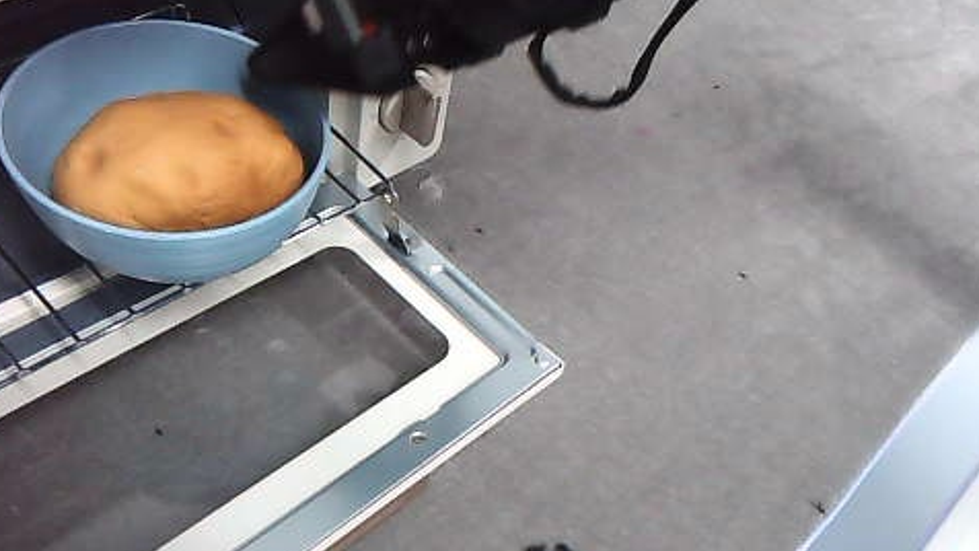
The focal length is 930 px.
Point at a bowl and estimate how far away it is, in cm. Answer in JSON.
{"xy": [184, 258], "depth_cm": 36.6}
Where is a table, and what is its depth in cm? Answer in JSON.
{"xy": [757, 243], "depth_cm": 60.8}
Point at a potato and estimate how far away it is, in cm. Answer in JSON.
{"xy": [177, 163], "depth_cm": 37.2}
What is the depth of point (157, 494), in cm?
42.0
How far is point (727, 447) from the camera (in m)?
0.507
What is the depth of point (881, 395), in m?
0.553
